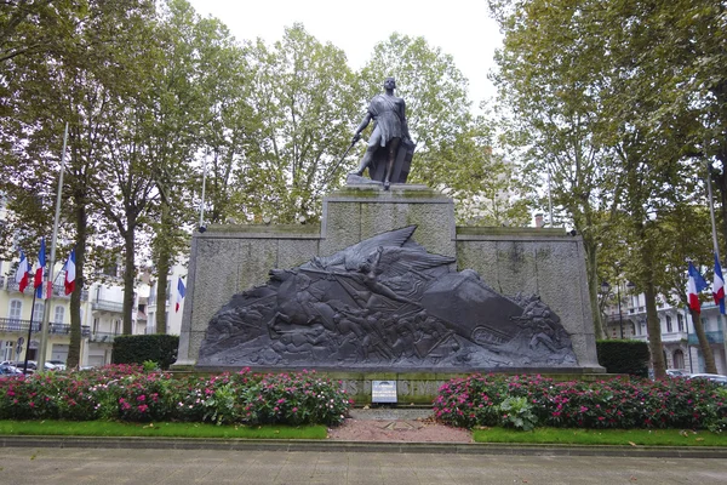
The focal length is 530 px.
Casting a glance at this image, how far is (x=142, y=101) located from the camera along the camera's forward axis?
914 inches

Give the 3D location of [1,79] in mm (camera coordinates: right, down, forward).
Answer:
(-11872, -5350, 17484)

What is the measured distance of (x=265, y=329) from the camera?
44.2ft

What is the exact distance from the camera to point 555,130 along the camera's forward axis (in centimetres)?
2491

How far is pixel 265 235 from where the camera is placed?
14703mm

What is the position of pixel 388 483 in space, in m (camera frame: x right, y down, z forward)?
(0.33, 3.23, 7.16)

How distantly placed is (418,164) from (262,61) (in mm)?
10605

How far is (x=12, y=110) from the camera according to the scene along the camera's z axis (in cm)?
1758

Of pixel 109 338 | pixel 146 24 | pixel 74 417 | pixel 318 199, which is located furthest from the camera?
pixel 109 338

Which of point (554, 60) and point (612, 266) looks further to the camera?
point (612, 266)

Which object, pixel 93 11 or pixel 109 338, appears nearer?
pixel 93 11

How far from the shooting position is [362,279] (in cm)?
1364

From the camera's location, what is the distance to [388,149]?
52.4 ft

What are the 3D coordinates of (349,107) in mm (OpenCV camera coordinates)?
(-787, -7629, 30078)

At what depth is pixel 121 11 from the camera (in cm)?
1694

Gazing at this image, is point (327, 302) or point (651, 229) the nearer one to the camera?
point (327, 302)

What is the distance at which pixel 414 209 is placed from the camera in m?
15.1

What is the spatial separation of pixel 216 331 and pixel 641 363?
49.5ft

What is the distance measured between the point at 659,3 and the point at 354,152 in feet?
61.3

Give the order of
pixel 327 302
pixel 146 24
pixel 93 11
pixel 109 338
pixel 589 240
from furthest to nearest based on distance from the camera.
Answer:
pixel 109 338 > pixel 589 240 > pixel 146 24 > pixel 93 11 > pixel 327 302

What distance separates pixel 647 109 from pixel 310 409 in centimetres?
1332

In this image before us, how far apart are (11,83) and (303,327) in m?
12.3

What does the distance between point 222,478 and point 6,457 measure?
3872 millimetres
